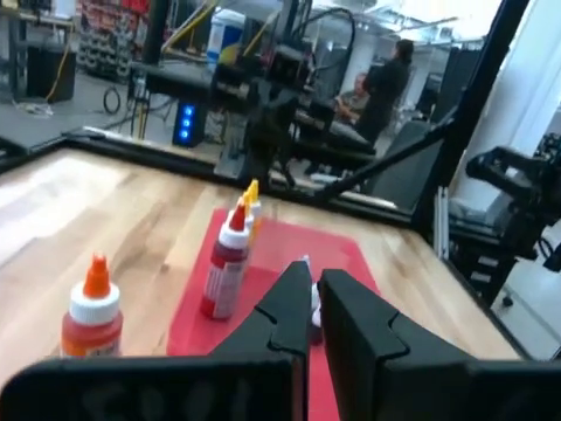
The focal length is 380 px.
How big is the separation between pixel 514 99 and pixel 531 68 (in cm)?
31.0

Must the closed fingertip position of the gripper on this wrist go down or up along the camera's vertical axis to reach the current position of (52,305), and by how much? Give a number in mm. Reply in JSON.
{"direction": "down", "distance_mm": 69}

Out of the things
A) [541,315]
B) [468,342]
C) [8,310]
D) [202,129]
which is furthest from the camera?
[202,129]

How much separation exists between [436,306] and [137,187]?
517 mm

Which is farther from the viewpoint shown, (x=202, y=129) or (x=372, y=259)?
(x=202, y=129)

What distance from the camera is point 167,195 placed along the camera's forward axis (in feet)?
2.129

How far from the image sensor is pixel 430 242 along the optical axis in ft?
2.581

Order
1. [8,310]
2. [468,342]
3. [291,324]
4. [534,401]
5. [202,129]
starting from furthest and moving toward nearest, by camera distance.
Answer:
1. [202,129]
2. [468,342]
3. [8,310]
4. [291,324]
5. [534,401]

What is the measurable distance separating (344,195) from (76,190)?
0.538 metres

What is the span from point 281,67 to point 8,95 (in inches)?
167.63

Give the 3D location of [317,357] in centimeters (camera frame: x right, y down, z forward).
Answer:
(3.7, 14.7, 37.6)

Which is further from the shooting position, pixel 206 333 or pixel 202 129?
pixel 202 129

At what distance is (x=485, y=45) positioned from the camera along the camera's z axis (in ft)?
2.417

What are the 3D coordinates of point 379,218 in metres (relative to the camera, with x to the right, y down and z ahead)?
(0.215, 0.017, 0.823)

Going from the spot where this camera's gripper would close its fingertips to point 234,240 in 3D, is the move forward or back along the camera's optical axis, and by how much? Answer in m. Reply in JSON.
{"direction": "forward", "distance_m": 0.252}

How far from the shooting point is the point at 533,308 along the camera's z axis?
2.588 metres

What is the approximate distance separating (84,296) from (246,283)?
256 mm

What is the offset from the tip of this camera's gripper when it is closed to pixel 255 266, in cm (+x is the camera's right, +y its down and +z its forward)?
(-4.5, 5.5, 40.4)

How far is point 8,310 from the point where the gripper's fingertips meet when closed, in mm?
345

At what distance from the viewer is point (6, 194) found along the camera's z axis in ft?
1.666

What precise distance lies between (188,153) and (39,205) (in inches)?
15.28

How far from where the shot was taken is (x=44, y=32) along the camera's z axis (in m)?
4.207

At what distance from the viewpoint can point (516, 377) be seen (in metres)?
0.035

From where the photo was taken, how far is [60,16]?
167.04 inches

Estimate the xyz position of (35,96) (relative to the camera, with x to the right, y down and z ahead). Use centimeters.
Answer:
(-253.7, -118.1, 392.0)

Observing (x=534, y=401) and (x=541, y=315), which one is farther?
(x=541, y=315)

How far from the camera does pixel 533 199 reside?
2.760 ft
